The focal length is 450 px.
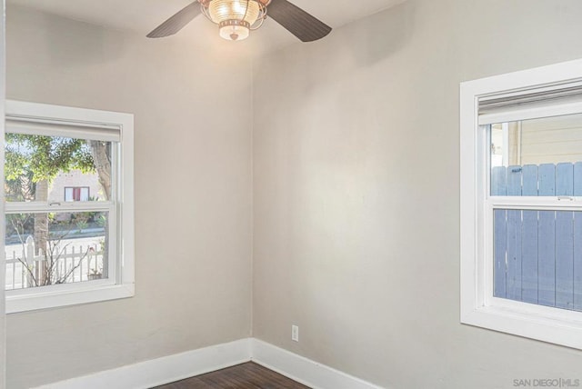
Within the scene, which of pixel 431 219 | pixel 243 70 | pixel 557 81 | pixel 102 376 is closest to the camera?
pixel 557 81

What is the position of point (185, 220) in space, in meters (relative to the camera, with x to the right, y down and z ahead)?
(-0.86, 0.21, 3.65)

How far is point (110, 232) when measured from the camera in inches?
133

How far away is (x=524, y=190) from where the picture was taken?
2.43 metres

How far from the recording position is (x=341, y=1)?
2.85m

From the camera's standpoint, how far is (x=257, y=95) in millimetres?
4000

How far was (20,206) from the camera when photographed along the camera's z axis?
299 cm

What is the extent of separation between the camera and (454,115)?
2598mm

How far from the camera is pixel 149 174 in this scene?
3.47 meters

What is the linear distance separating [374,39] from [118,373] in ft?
9.73

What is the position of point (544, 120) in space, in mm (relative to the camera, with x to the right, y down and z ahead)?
(1303, -381, 2328)

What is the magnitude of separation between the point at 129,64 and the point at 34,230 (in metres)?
1.36

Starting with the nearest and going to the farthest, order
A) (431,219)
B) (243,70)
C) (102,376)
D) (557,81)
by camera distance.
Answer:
(557,81)
(431,219)
(102,376)
(243,70)

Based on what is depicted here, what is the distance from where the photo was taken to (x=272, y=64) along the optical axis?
12.6ft

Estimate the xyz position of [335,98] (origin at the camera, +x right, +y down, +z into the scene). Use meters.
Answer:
(0.32, -0.70, 3.31)

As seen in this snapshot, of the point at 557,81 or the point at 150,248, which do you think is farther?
the point at 150,248

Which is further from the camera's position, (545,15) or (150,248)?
(150,248)

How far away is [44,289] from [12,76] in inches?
55.7

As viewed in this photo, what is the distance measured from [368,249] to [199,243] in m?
1.44

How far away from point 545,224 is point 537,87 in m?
0.71

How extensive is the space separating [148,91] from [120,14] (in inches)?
23.7

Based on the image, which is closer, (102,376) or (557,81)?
(557,81)

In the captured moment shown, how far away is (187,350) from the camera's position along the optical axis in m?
3.64
